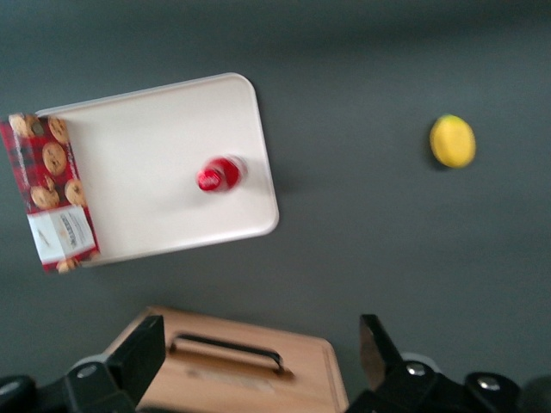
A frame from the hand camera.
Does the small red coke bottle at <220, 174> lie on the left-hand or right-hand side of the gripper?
Left.
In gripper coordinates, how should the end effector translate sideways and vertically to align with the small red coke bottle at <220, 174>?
Left 6.9 centimetres, up 6.0 centimetres.
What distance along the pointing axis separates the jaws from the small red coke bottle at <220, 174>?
29.1 centimetres.
